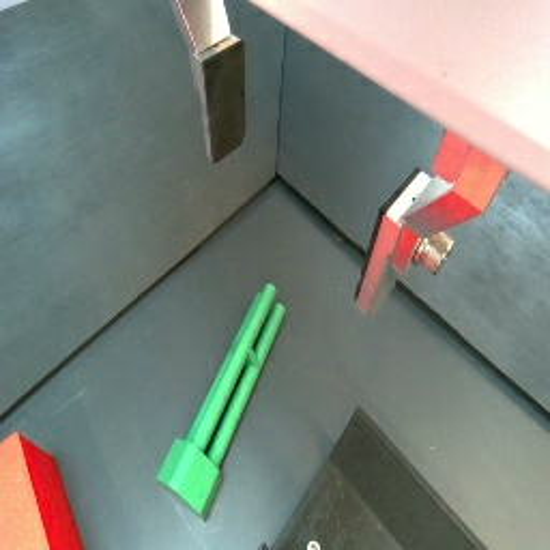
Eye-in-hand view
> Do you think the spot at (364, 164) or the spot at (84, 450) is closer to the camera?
The spot at (84, 450)
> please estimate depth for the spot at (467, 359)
306 mm
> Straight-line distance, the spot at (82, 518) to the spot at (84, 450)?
39 mm
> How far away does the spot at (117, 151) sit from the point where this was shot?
314 mm
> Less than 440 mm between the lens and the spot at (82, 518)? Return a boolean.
True
